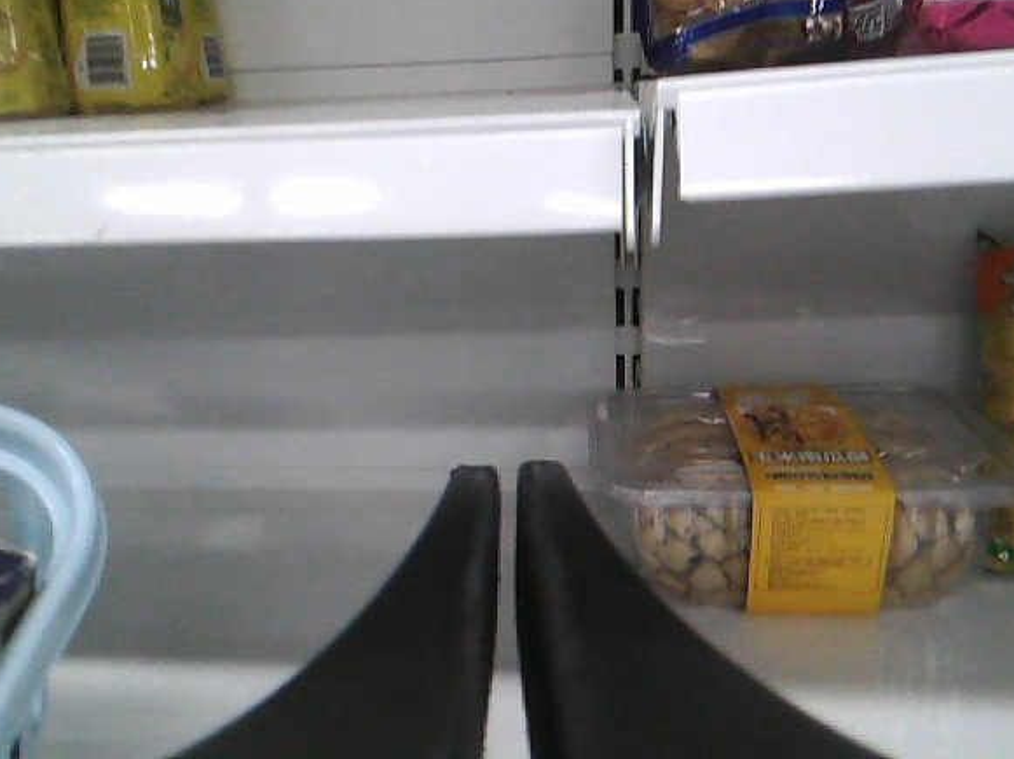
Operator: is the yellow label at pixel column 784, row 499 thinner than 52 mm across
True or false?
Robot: False.
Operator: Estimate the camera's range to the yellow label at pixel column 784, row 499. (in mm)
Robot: About 454 mm from the camera.
